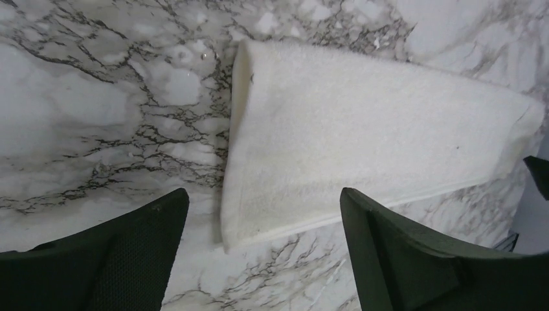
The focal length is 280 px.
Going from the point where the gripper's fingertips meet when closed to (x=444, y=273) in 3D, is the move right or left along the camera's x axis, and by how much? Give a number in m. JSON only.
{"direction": "right", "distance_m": 0.041}

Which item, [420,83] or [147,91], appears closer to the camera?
[147,91]

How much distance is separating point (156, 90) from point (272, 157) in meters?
0.086

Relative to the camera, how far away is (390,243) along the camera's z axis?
0.084 metres

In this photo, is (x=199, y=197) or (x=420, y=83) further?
(x=420, y=83)

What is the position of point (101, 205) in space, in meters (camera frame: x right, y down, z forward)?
(-0.098, 0.026, 0.156)

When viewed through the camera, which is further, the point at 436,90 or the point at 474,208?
the point at 474,208

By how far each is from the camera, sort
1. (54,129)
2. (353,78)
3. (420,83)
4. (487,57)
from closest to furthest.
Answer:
(54,129) → (353,78) → (420,83) → (487,57)

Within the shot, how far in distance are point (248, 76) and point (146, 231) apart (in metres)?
0.107

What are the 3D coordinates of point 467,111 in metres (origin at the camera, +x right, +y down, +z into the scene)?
(0.246, -0.062, 0.358)

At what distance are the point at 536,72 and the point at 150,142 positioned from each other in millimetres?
629

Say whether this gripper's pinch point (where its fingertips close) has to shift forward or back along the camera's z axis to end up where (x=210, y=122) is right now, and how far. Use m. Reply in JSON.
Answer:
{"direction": "forward", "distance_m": 0.028}

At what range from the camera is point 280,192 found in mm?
224

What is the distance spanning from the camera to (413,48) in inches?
10.66

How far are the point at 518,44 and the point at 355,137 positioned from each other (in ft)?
1.178

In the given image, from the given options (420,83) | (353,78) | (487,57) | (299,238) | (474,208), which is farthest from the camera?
(474,208)

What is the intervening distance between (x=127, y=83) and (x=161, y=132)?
0.031 meters

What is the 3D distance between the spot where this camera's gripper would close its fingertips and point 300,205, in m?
0.102

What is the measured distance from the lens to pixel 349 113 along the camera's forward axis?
0.235 metres

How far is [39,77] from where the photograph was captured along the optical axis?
12.5 cm

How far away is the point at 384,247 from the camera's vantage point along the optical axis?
0.288ft

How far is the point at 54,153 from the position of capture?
0.449 ft

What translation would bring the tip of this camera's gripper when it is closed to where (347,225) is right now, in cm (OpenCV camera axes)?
(4.0, 1.2, -1.9)

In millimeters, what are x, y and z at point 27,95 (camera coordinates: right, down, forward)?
(-112, -29, 125)

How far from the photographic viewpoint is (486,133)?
413 millimetres

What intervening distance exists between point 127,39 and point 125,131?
47 millimetres

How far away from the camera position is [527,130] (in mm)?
519
